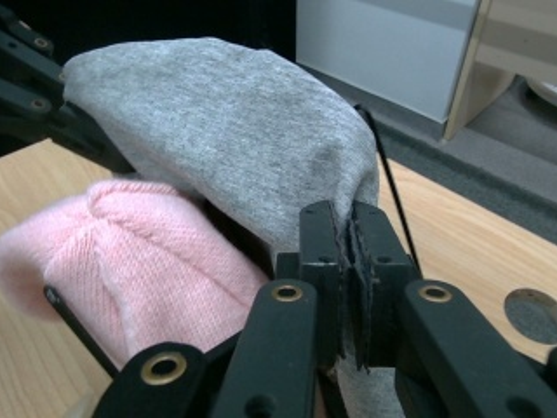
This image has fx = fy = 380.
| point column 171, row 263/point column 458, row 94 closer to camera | point column 171, row 263 |
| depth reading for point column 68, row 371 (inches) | 11 |
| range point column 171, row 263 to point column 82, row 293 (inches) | 1 |
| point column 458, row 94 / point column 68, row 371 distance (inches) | 54 |
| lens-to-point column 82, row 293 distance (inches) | 5 |
